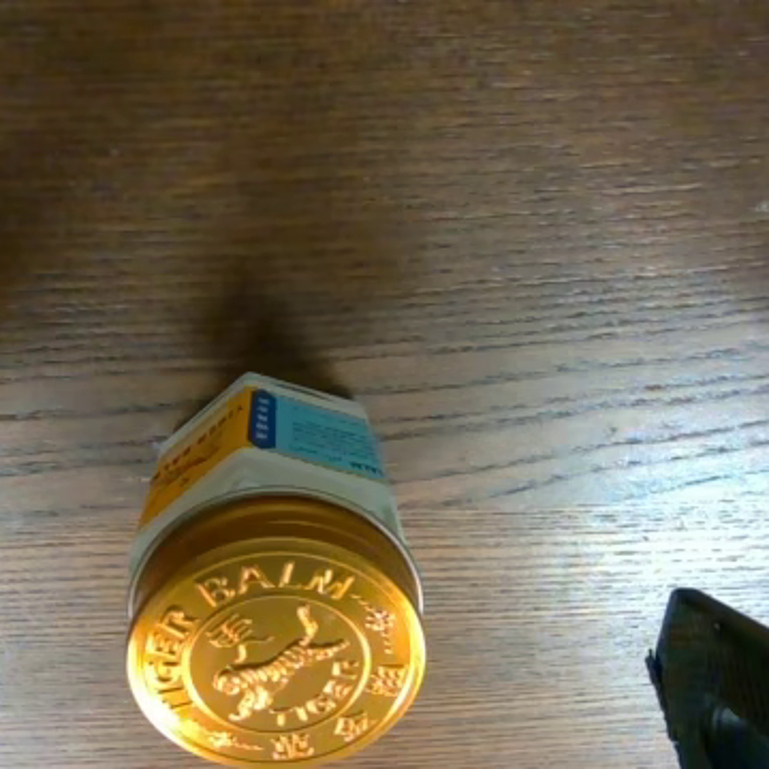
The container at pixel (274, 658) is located 0.010 meters from the end effector's fingertips.
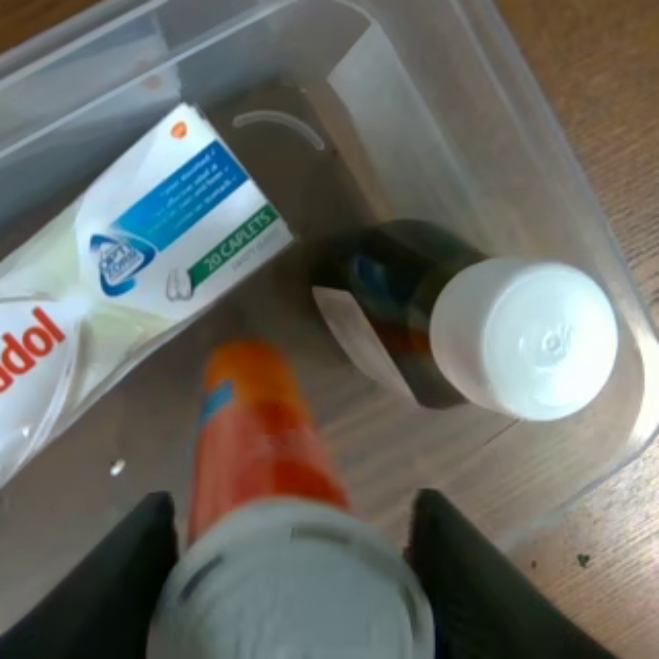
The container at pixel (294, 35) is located 0.138 meters from the end effector's fingertips.
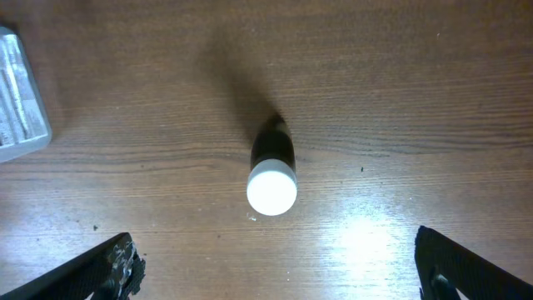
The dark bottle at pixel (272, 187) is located 0.060 meters from the end effector's fingertips.
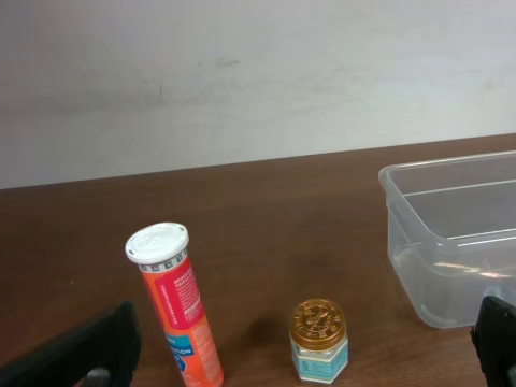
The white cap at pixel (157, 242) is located 0.133 meters from the end effector's fingertips.
